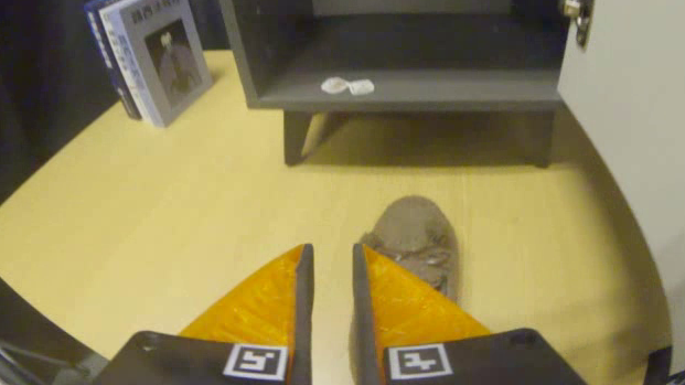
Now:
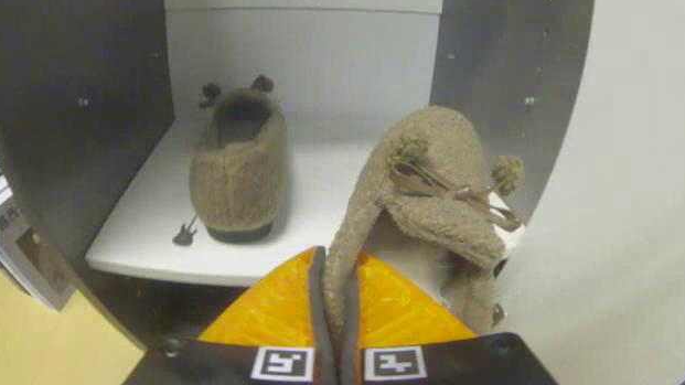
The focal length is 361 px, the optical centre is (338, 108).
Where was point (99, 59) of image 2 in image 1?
out of view
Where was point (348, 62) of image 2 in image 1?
out of view
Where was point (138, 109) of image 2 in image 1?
out of view
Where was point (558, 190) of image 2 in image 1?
out of view
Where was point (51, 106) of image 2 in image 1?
out of view
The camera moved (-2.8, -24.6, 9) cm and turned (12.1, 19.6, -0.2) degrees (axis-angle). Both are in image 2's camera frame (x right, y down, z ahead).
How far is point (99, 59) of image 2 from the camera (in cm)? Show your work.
Match in image 1: out of view, so can't triangulate
Estimated depth: about 24.7 cm
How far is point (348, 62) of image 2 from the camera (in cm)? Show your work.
Match in image 1: out of view, so can't triangulate
Estimated depth: about 45.1 cm
